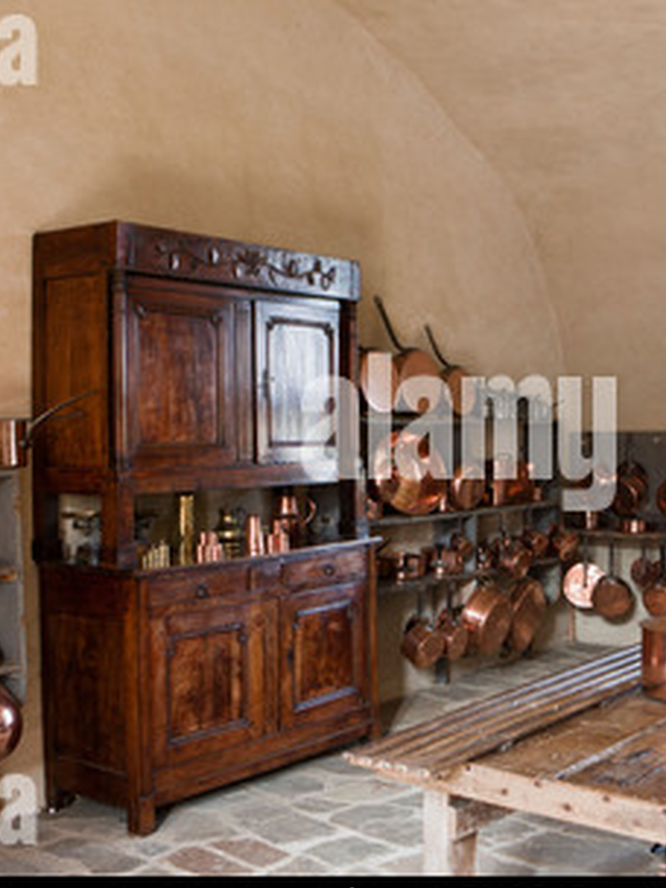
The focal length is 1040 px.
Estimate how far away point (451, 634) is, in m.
6.36
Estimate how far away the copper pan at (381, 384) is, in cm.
571.5
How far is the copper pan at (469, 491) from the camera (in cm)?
639.5
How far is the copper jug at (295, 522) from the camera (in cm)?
524.2
